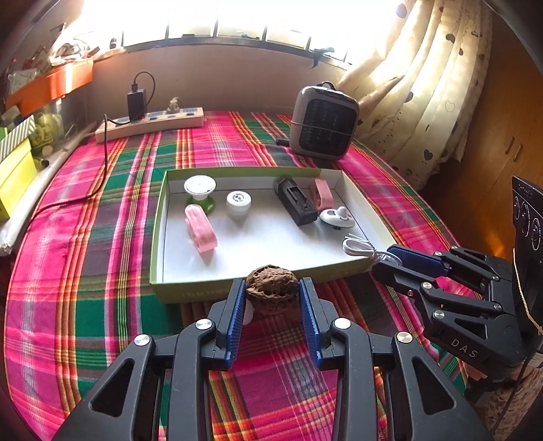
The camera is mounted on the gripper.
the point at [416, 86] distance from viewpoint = 19.4 in.
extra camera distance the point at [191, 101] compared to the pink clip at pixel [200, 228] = 12.0 in.
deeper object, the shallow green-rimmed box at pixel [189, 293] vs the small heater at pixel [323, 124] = The small heater.
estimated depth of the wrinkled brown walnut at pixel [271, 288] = 4.2 in.
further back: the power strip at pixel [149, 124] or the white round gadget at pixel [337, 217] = The power strip.
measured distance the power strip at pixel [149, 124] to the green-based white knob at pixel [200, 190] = 11.5 in.
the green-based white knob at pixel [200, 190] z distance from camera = 8.0 in.
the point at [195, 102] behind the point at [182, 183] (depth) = 10.3 in.
